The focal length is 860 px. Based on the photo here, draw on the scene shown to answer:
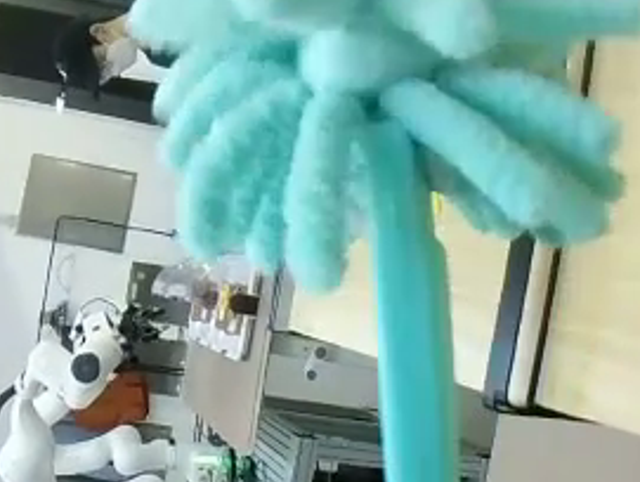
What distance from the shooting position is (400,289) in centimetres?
10.4

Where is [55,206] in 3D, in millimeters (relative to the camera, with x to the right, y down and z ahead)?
(-1623, -237, 5108)

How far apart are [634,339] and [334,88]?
242mm

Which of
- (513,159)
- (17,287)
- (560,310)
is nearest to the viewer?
(513,159)

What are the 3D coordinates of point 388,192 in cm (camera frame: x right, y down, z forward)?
(0.8, -0.6, 10.2)

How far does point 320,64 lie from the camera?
0.098m

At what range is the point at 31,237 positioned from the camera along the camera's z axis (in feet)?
16.725

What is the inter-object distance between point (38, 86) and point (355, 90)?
5.264 m

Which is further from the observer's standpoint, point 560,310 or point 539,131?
point 560,310

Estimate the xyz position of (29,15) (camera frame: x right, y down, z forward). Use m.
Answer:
(-1.761, -1.388, 4.893)

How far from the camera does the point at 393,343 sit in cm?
10.6

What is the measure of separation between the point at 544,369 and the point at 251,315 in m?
1.843

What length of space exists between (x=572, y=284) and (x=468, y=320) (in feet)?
0.316

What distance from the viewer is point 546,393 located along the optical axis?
0.350 metres

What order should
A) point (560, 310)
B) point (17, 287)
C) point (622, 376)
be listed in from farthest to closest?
point (17, 287) > point (560, 310) > point (622, 376)

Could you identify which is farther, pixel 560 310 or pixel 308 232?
pixel 560 310

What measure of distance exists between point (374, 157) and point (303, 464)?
2203 millimetres

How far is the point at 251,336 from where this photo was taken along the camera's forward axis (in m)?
2.190

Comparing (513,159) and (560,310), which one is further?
(560,310)

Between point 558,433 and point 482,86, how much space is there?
0.860 m

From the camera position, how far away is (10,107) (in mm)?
4968

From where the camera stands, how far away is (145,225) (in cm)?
522.9

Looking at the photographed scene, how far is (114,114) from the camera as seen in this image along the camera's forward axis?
510.6cm
